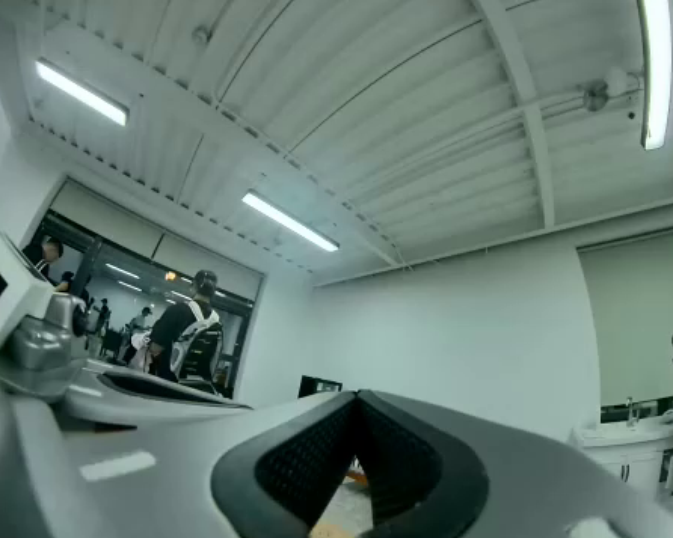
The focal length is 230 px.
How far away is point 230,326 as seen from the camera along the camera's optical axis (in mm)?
3344

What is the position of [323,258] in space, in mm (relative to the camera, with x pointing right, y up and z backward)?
(-201, 166, -3534)

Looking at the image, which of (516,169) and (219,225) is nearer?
(516,169)

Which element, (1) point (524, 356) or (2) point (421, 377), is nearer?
(1) point (524, 356)

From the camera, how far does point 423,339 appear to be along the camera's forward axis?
234.3cm

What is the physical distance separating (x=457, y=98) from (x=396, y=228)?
4.876 feet

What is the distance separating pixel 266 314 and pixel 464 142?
3.366 metres

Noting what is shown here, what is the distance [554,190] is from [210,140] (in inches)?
121.51

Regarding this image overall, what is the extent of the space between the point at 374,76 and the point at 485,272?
2.048 metres

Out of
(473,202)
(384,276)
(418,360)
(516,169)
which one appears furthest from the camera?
(384,276)

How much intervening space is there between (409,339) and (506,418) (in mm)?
1300

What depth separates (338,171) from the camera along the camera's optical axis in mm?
1930

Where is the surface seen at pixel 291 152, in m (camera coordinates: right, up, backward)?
(-0.392, 0.993, -1.836)

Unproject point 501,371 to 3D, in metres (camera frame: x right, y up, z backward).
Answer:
(1.461, -0.918, -1.610)

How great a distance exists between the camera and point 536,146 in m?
1.040

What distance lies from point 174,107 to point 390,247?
2.544 meters

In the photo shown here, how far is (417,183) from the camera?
1.854m

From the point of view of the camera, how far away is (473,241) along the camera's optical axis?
2.157 meters

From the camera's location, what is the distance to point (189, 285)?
3.073 m

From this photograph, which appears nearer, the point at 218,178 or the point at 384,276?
the point at 218,178

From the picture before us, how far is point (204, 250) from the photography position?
3247 mm

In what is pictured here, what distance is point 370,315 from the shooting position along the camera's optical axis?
3.065m

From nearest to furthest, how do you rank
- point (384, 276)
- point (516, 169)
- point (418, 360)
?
point (516, 169) → point (418, 360) → point (384, 276)
